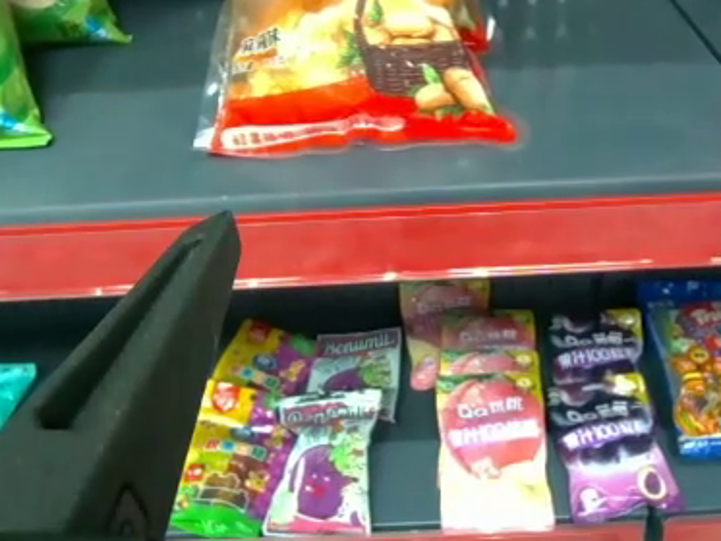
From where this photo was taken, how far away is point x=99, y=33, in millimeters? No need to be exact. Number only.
497

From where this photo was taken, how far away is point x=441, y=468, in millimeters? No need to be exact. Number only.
641

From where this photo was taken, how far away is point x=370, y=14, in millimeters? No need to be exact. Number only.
345

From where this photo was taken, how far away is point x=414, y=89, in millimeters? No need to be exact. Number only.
349

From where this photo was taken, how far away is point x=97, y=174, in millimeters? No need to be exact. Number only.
375

